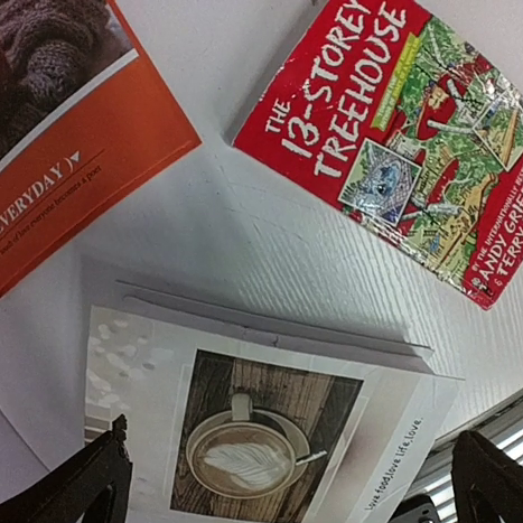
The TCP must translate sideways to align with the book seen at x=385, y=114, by 2.0 inches to the right.
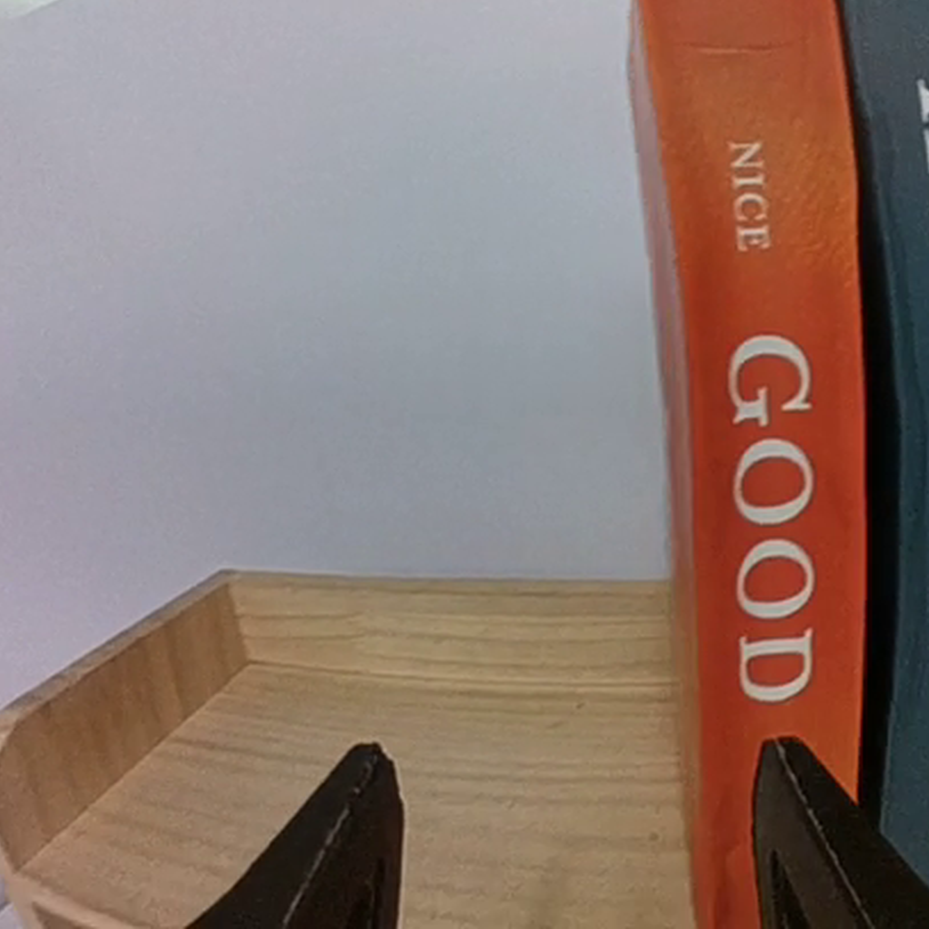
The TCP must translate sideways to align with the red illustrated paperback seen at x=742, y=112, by 1.2 inches to the right.
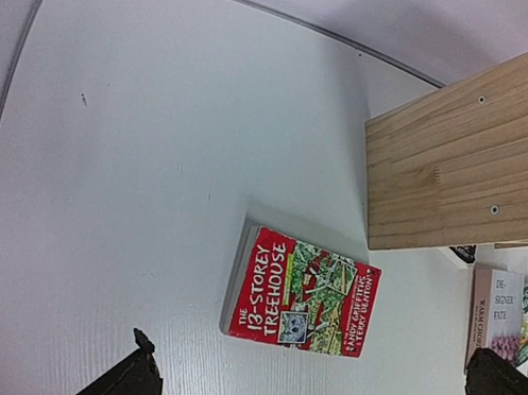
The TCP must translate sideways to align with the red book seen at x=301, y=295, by 0.7 inches to the left.
